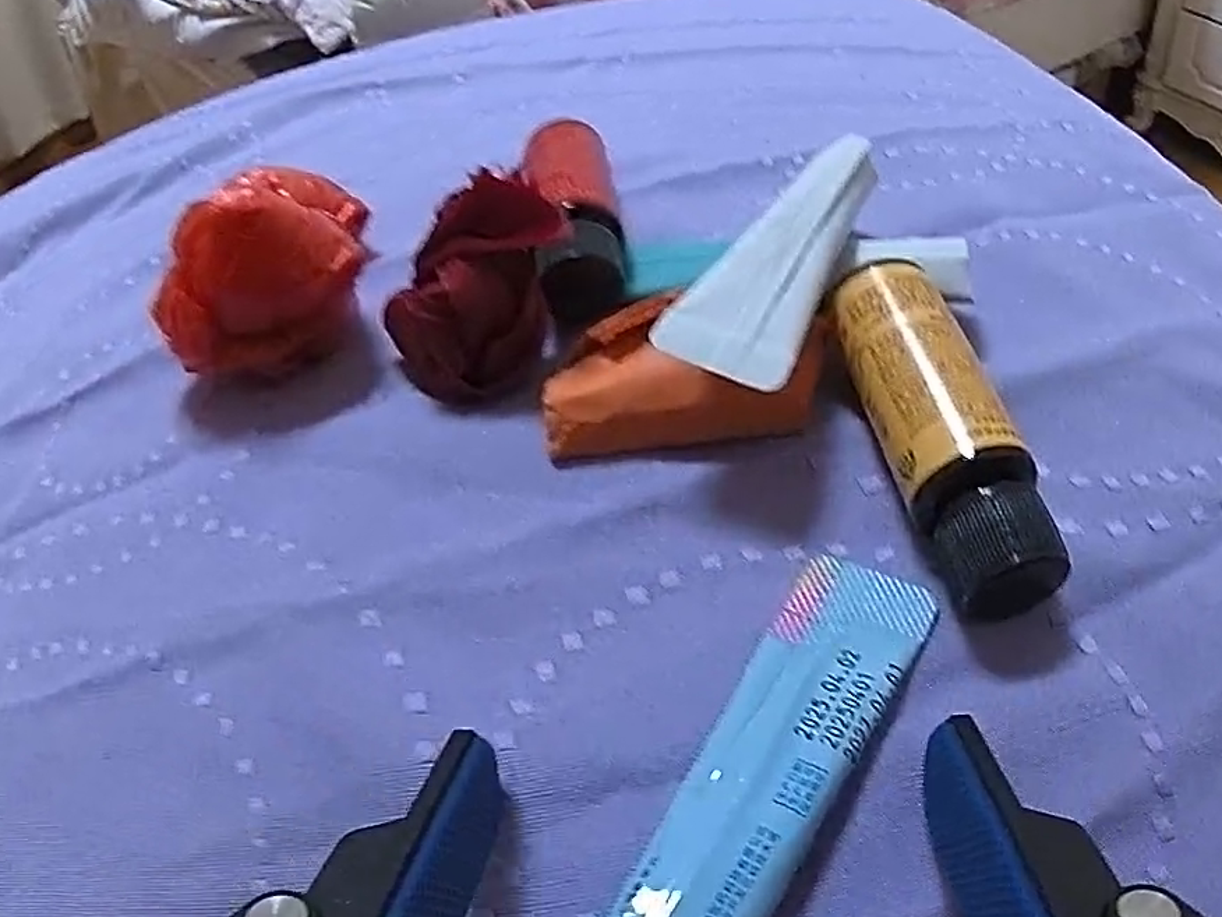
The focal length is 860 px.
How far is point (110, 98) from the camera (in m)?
1.388
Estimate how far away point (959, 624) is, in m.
0.139
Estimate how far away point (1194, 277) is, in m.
0.198
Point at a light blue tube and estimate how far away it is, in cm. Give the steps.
Location: (840, 649)
Endpoints: (683, 779), (806, 849)
Span in pixels = √((806 − 683)² + (849 − 779)²) = 142 px
Real span ≈ 2.0 cm
Distance = focal length × real span / span in pixels = 860 × 2.0 / 142 = 12.1 cm
